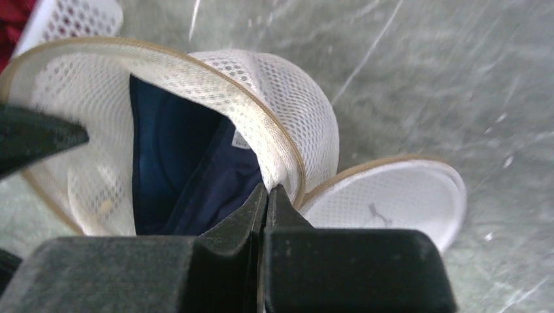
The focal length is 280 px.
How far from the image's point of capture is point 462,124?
251 mm

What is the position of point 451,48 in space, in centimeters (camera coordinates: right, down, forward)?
(15.4, -9.7, 25.4)

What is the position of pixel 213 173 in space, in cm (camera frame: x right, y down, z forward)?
(-6.5, 1.7, 26.6)

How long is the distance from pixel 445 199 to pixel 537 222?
0.088 metres

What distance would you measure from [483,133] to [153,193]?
0.940 feet

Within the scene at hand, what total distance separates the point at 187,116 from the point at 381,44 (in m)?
0.192

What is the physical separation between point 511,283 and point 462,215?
2.86 inches

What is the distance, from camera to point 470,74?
0.822ft

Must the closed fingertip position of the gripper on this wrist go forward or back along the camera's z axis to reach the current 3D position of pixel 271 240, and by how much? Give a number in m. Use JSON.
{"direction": "back", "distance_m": 0.115}

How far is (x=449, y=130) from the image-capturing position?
0.833ft

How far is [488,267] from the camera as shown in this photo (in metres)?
0.244

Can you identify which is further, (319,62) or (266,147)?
(319,62)

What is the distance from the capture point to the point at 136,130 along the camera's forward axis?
0.208m

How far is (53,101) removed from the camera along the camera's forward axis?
16.1 centimetres

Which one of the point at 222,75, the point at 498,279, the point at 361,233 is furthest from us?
the point at 498,279

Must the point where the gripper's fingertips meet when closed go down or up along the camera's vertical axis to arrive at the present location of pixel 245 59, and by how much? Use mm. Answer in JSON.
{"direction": "up", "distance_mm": 72}

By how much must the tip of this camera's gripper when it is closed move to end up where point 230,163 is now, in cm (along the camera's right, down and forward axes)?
(-4.3, -1.0, 12.3)

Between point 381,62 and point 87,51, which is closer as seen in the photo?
point 87,51

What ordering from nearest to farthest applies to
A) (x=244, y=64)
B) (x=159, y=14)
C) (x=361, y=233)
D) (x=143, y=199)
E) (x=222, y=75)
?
1. (x=361, y=233)
2. (x=222, y=75)
3. (x=244, y=64)
4. (x=143, y=199)
5. (x=159, y=14)

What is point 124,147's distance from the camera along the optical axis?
0.207m

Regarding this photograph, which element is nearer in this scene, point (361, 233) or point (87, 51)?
point (361, 233)

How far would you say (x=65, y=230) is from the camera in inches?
14.39

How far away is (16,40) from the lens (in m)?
0.305

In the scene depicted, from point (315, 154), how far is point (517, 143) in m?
0.198

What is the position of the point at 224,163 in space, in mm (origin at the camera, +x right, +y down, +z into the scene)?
(-55, 8, 270)

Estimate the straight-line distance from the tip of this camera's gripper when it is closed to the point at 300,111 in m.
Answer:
0.048

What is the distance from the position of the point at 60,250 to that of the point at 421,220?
0.819 feet
